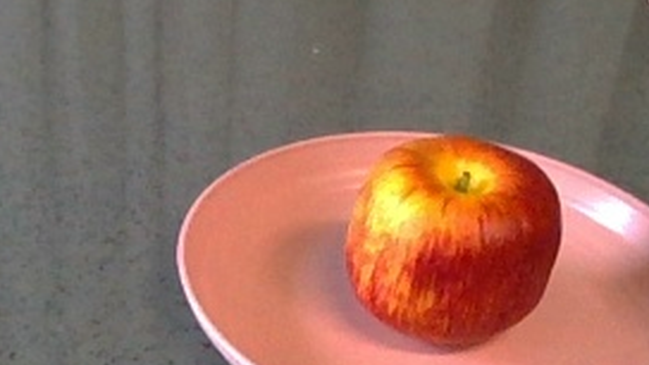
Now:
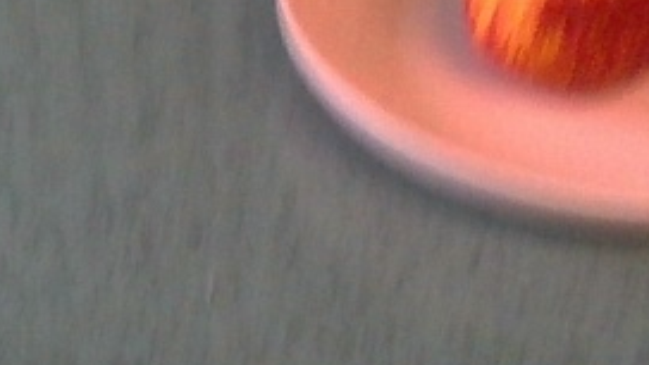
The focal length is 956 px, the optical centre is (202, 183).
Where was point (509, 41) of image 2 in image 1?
[389, 295]
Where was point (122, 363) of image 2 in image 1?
out of view
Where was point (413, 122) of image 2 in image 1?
out of view
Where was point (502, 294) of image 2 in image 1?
out of view
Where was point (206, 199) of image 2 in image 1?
out of view
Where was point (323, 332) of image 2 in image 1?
out of view
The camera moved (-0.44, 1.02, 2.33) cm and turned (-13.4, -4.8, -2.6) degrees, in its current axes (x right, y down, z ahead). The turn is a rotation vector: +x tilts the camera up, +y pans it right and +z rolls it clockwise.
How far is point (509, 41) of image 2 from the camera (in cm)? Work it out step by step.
Same point in image 1: (389, 295)
Lens distortion: small
With the camera's turn undone = (389, 295) rotated by (13.4, 4.8, 2.6) degrees = (474, 81)
Disparity in y = 81 - 41 = 40 px
Pixels from centre = 81 - 183 = -102 px
Depth = (focal length · move down - pixels from centre · move ahead) / disparity = (956 · 1.02 - (-102) · 2.33) / 40 = (975.12 - (-237.66)) / 40 = 1212.78 / 40 = 30.3 cm
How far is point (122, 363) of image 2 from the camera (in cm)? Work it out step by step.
Same point in image 1: out of view, so can't triangulate
Depth ≈ 23.9 cm
